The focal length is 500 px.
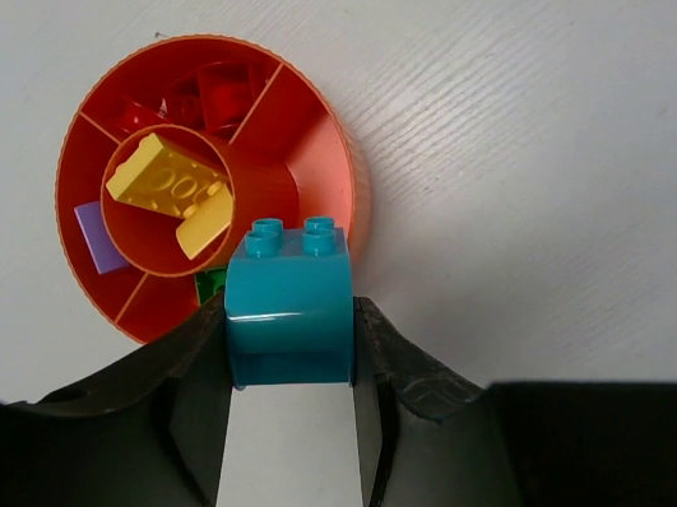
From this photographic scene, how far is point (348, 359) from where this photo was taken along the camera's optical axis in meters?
0.136

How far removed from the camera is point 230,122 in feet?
0.773

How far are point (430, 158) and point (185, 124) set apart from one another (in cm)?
14.0

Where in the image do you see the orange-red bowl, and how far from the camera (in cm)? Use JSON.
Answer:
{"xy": [329, 180], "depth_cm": 28.2}

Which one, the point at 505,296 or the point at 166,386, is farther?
the point at 505,296

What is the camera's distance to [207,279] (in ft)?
0.897

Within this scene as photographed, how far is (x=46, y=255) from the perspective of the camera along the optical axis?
1.153ft

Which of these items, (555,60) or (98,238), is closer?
(98,238)

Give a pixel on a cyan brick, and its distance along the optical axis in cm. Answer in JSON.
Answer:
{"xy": [288, 306], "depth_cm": 12.9}

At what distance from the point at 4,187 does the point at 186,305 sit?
197 mm

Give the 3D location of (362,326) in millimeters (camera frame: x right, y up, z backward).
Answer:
(6, -17, -118)

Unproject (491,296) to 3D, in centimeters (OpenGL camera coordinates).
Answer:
(8.9, -2.5, -29.7)

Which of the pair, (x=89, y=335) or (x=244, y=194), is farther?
(x=89, y=335)

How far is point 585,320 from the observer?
28.8 centimetres

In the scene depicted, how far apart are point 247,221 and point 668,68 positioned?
236 millimetres

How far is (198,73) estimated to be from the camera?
0.236m

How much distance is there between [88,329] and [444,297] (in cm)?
24.9

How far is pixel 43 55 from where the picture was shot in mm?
337

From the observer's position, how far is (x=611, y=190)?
0.918 ft
